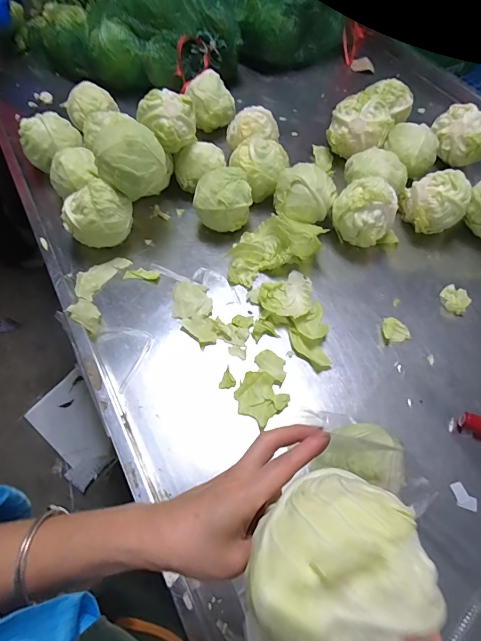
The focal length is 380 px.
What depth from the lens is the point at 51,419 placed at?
1395mm

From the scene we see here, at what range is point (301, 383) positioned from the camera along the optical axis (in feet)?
1.965

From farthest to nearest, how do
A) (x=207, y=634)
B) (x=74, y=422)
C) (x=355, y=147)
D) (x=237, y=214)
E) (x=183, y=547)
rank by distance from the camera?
(x=74, y=422)
(x=355, y=147)
(x=237, y=214)
(x=207, y=634)
(x=183, y=547)

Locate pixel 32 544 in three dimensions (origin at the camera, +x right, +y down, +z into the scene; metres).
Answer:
(-0.140, 0.151, 0.255)

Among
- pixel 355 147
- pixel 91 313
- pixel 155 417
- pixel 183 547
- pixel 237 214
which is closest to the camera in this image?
pixel 183 547

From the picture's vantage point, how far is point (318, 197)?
687 millimetres

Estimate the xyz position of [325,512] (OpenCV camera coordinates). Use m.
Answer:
(0.049, 0.112, 0.221)

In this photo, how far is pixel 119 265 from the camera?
723 millimetres

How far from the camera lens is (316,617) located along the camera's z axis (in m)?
0.192

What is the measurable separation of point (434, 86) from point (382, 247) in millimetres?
627

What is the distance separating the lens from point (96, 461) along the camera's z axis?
1309 millimetres

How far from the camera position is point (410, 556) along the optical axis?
8.13 inches

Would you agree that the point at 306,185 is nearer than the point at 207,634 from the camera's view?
No

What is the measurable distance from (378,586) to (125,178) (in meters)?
0.650

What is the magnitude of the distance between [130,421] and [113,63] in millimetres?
931

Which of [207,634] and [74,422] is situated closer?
[207,634]

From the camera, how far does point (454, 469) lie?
21.17 inches

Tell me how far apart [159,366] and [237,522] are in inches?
14.96

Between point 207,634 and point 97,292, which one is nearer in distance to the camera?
point 207,634

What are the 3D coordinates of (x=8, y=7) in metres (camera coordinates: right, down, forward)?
(-0.732, -0.986, 1.192)

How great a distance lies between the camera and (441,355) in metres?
0.627

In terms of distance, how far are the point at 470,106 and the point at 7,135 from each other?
1.067 m

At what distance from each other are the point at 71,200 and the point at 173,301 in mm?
255
